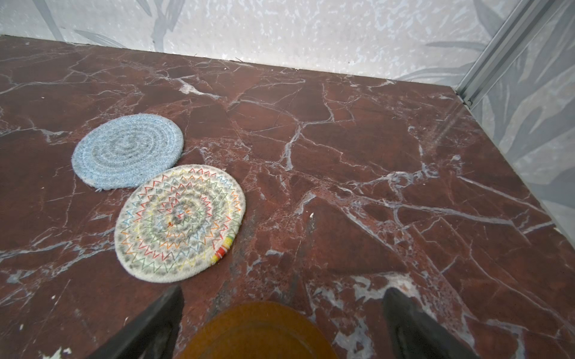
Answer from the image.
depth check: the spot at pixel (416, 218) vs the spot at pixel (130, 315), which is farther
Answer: The farther one is the spot at pixel (416, 218).
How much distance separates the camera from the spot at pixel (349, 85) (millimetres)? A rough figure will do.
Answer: The camera is 339 mm from the spot at pixel (349, 85).
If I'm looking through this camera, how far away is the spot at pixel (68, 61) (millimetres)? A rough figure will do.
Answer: The camera is 331 mm from the spot at pixel (68, 61).
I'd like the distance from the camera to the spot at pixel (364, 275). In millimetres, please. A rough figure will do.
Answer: Close to 162 mm.
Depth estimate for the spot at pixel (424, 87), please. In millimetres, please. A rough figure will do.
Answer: I'd say 352 mm.
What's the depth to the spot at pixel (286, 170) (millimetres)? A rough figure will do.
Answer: Roughly 222 mm from the viewpoint.
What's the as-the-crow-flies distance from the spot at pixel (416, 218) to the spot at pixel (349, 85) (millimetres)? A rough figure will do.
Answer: 233 mm or so.
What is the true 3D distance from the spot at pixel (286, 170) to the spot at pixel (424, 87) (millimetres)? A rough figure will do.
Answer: It comes to 311 mm.
